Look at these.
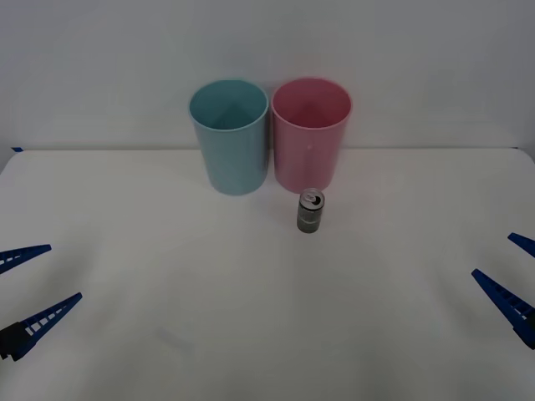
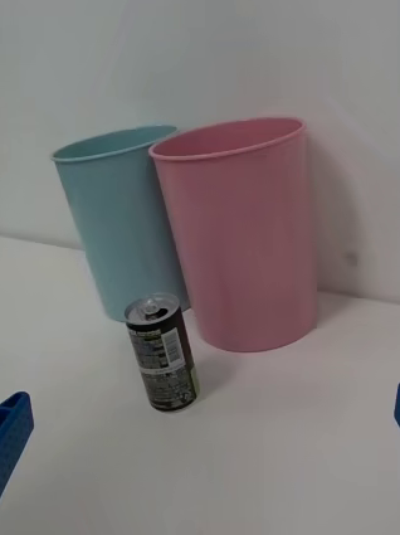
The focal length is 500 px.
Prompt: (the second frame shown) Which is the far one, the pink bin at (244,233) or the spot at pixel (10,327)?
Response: the spot at pixel (10,327)

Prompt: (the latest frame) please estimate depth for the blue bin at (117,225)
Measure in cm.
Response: ~57.5 centimeters

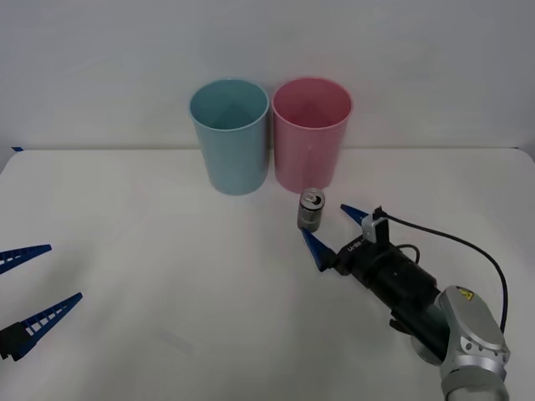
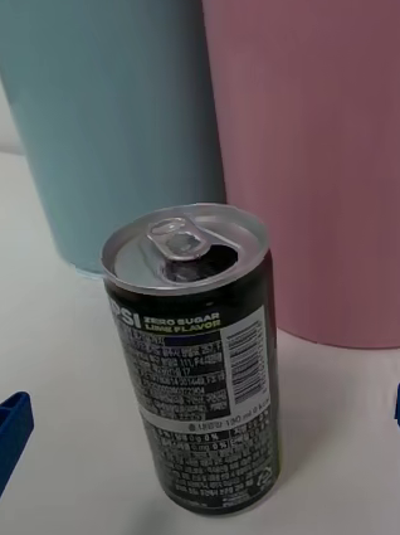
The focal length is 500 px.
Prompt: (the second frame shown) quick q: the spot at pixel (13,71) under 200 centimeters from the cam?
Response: yes

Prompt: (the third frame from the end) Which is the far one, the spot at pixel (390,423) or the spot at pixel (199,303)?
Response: the spot at pixel (199,303)

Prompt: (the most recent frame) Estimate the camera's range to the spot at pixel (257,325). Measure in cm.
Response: ~14.5 centimeters

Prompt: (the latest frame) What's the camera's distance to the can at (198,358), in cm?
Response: ~14.1 centimeters

